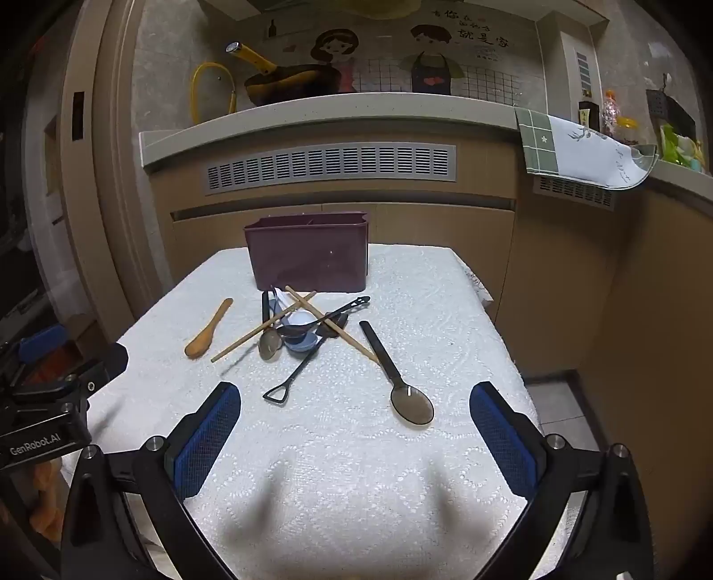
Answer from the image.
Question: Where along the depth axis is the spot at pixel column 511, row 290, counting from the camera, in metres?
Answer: 0.620

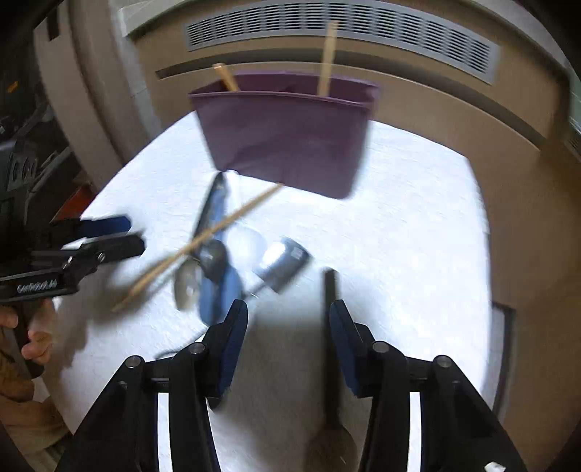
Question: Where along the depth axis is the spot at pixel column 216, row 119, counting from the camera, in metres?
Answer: 0.193

